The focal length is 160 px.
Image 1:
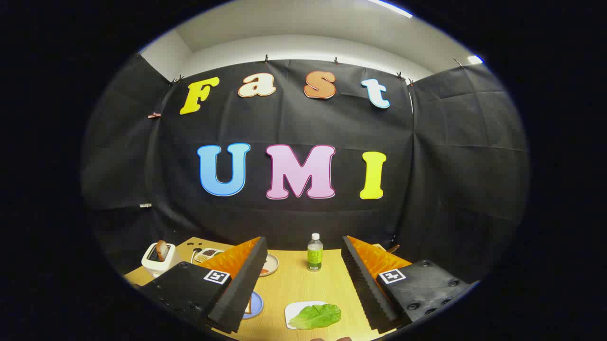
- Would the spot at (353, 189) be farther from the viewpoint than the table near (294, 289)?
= yes
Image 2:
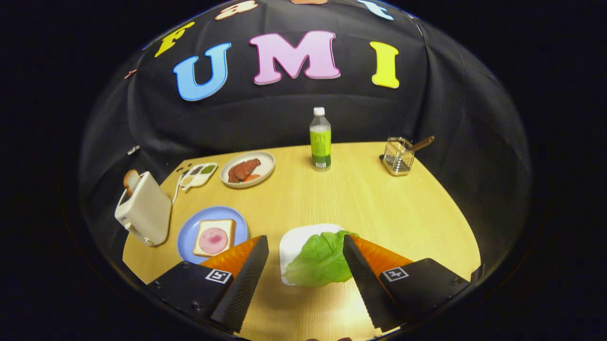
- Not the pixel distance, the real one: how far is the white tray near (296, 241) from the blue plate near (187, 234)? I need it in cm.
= 28.0
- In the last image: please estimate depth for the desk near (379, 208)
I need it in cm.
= 34.0
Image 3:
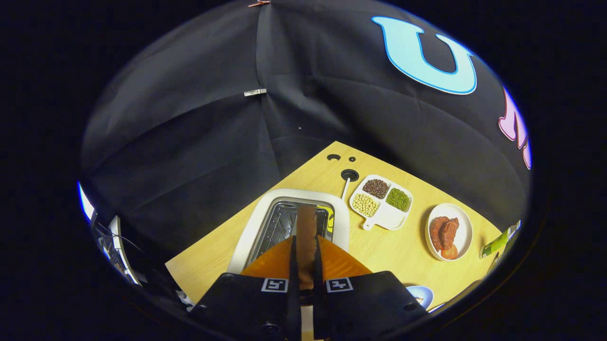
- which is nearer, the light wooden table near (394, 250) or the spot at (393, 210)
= light wooden table near (394, 250)
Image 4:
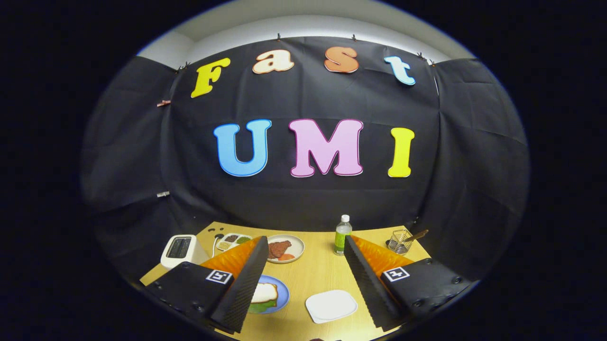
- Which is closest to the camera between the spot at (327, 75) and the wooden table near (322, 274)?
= wooden table near (322, 274)
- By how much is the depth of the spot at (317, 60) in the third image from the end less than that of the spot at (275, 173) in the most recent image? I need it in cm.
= 31.6
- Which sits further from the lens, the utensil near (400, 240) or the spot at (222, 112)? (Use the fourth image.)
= spot at (222, 112)
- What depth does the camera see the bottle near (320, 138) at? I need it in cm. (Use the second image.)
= 41.0
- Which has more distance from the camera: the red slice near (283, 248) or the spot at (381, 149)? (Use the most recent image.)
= spot at (381, 149)
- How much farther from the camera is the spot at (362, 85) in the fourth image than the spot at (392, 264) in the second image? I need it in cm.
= 54.2
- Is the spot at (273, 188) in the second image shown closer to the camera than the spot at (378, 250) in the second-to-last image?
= no
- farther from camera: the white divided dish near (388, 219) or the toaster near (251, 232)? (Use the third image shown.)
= white divided dish
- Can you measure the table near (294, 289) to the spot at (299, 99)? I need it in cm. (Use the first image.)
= 101.4
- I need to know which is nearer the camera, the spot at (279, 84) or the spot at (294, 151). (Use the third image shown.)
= spot at (279, 84)
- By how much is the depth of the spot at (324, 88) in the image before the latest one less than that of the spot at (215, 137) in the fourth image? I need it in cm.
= 23.4
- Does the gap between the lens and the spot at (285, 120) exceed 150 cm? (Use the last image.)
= no
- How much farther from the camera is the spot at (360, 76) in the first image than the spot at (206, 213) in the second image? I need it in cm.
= 40.2
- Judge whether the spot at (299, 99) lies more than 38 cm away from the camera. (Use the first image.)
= yes
